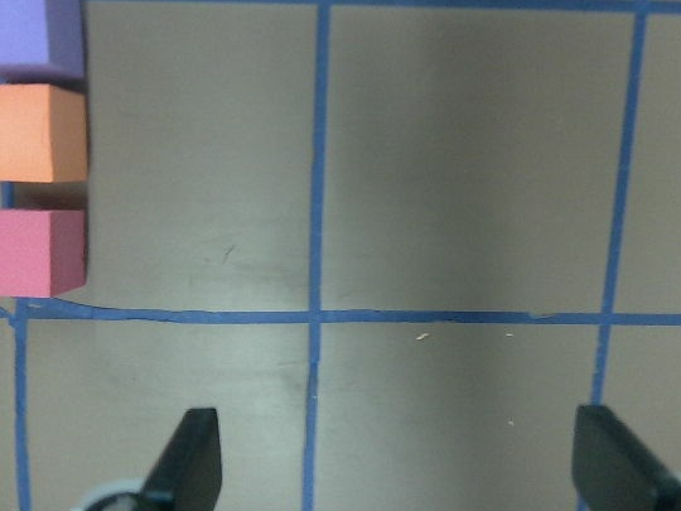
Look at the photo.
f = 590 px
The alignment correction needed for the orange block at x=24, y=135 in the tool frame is 0.24 meters left and 0.08 meters up.
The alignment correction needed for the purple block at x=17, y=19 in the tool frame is 0.23 meters left and 0.15 meters up.
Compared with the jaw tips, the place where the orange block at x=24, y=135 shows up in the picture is higher.
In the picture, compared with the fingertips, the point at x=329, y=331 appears higher.
